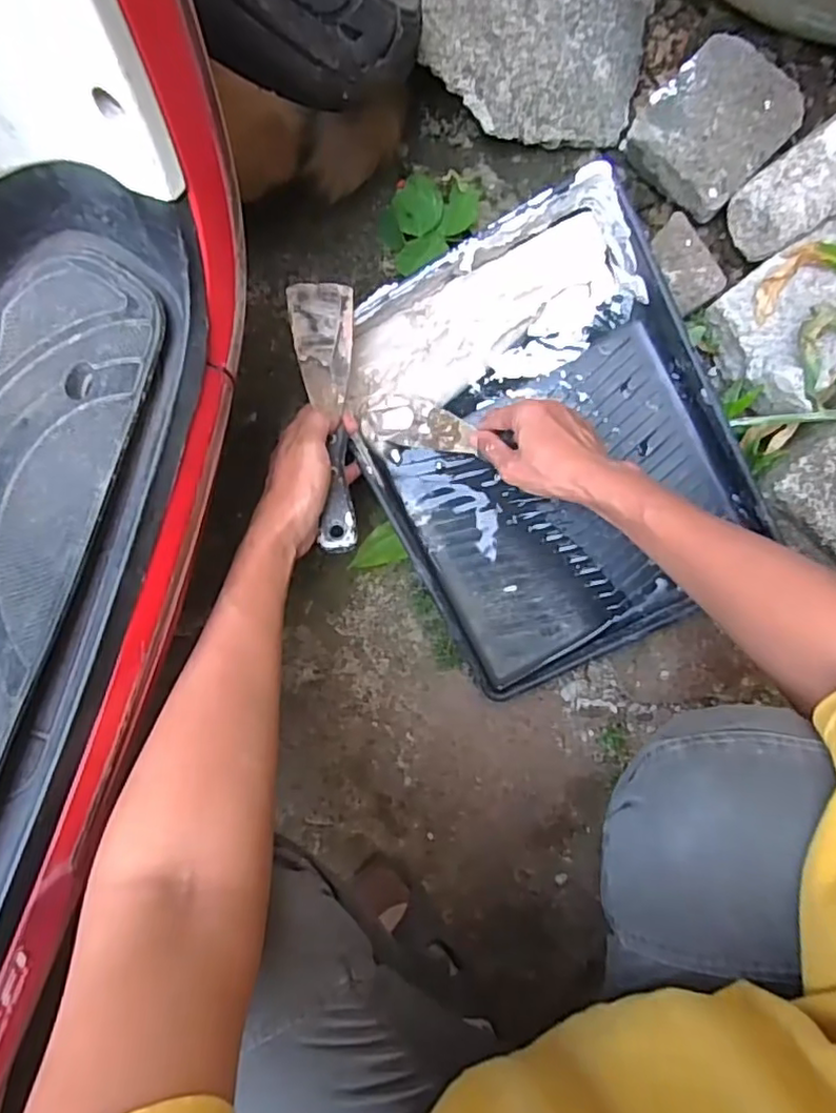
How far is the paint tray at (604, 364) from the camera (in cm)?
54.5
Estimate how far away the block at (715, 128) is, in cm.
55.9
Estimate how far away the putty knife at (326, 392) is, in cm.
49.0
